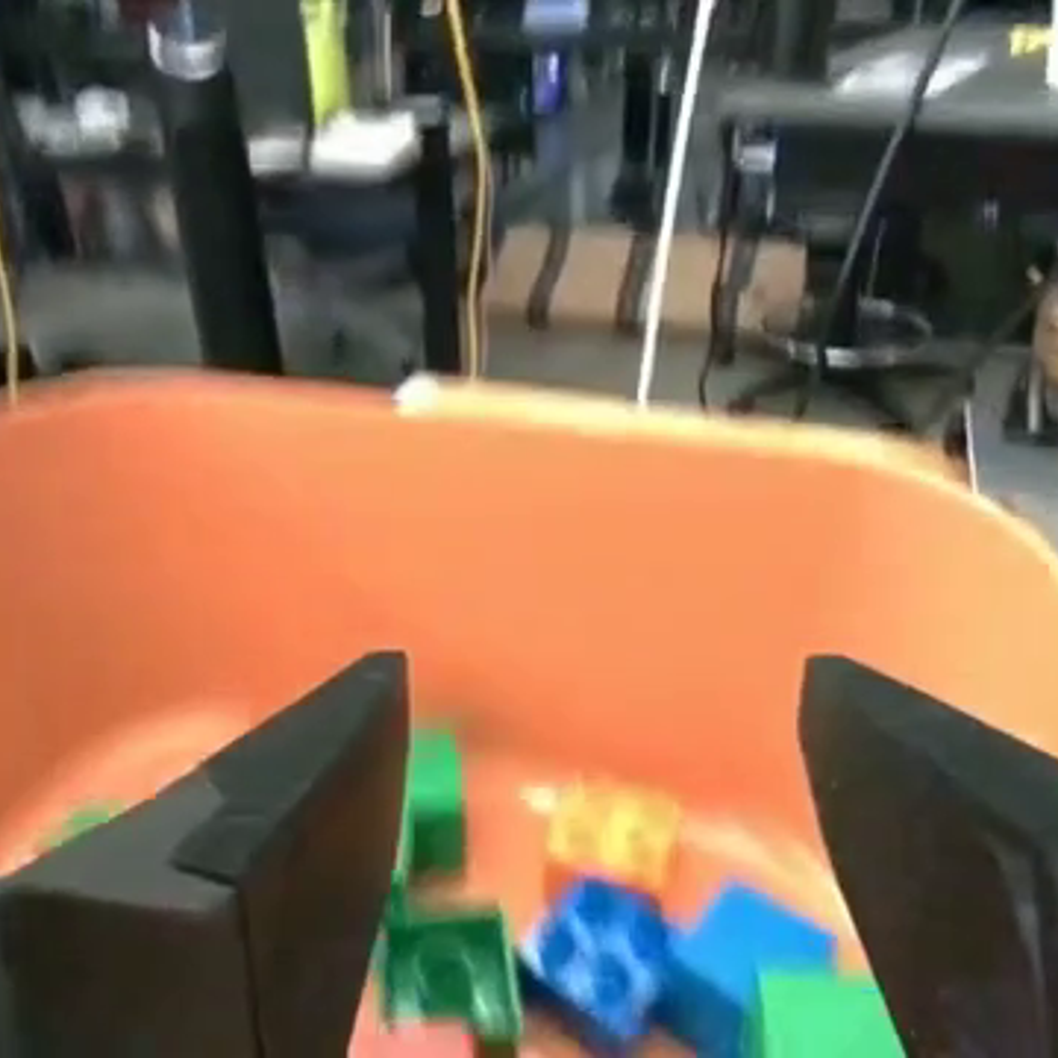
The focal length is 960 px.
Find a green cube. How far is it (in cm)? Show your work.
Position in the image: (436, 777)
Opposite edges: (434, 730), (434, 871)
Size in the image = 871 − 730 = 141 px
Real size ≈ 3.8 cm
Distance from the camera = focal length × real size / size in the image = 960 × 3.8 / 141 = 25.9 cm
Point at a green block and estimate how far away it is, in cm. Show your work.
Position in the image: (448, 968)
Opposite edges: (383, 978), (515, 978)
Size in the image = 515 − 383 = 132 px
Real size ≈ 3.0 cm
Distance from the camera = focal length × real size / size in the image = 960 × 3.0 / 132 = 21.8 cm
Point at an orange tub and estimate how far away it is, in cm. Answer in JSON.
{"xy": [186, 533], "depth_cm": 28.9}
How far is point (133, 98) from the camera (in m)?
2.101
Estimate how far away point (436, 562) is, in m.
0.271
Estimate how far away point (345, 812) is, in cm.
8.1
